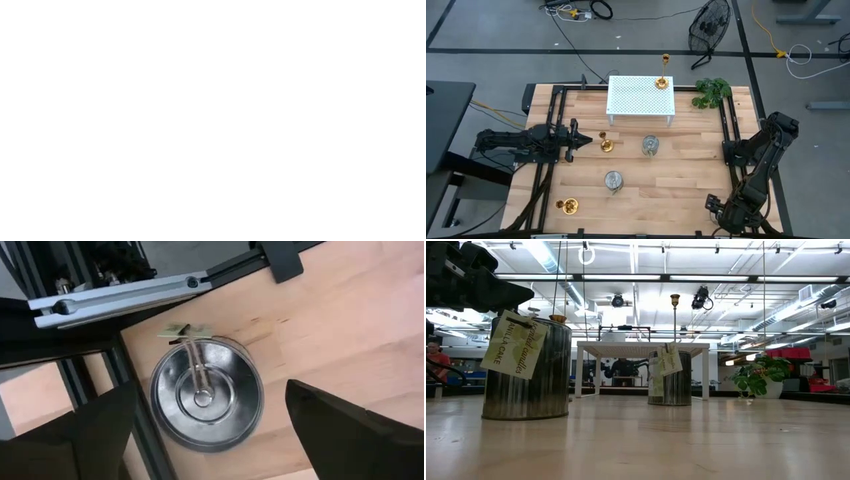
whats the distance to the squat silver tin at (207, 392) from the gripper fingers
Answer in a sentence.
Distance from the claw tips to the squat silver tin at (207, 392) is estimated at 4.4 cm.
